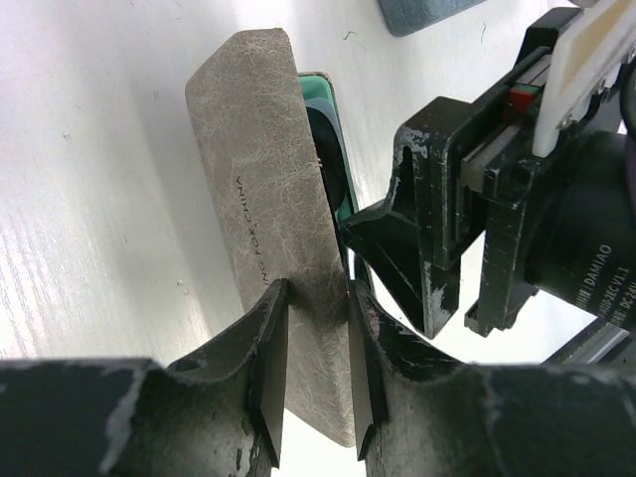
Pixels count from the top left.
Along the viewing direction, how far away is the point at 482,133?
Answer: Maybe 10.3 cm.
What's the z-distance of the point at 371,87 from the camera?
Answer: I'd say 24.8 cm.
how far away is the point at 340,361 from the camera in this shot
Answer: 15.0 cm from the camera.
Can you tell if the point at 311,120 is closer to the camera than the point at 257,148? (yes/no)
Answer: no
What's the camera depth reading for the point at 27,312?
Answer: 15.8 cm.
The point at 257,148 from the point at 340,361, distance?
Answer: My estimate is 8.6 cm.
Give an estimate of the distance between the point at 311,120 and the point at 482,133.
Answer: My estimate is 11.7 cm.
What distance is the point at 335,59 from the camera at?
Answer: The camera is 23.3 cm from the point at 335,59.
